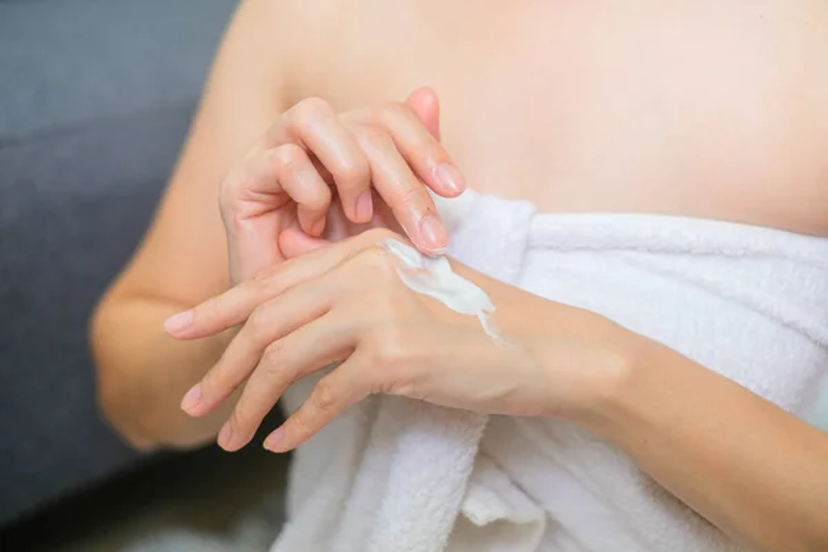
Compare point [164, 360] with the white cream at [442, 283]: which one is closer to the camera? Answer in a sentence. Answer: That would be the white cream at [442, 283].
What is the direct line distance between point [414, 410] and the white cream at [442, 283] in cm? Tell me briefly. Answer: Best guess: 5.1 centimetres.
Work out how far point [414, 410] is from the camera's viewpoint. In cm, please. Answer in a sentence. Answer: I'd say 48.3 centimetres.
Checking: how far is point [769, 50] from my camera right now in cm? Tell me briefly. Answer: About 48.8 centimetres.
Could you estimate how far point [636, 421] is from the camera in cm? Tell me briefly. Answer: Roughly 46.0 centimetres.
